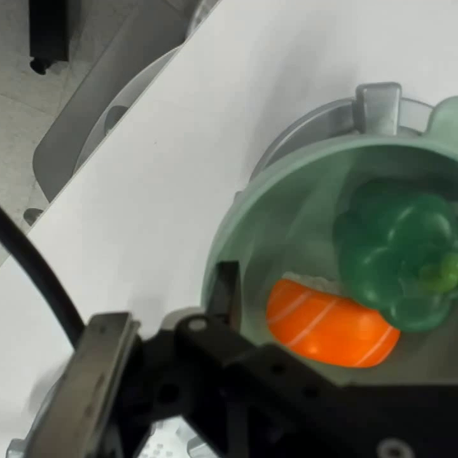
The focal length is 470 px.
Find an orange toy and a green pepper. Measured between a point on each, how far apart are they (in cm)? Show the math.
Orange toy: pixel (338, 333), depth: about 16.7 cm
Green pepper: pixel (411, 255), depth: about 15.3 cm
Difference across the image: about 3.6 cm
Depth difference = 16.7 - 15.3 = 1.4 cm
Total distance = sqrt(difference across the image^2 + depth difference^2) = sqrt(3.6^2 + 1.4^2) = 3.9 cm
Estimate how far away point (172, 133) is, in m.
0.212
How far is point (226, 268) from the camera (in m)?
0.147
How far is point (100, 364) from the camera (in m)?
0.098
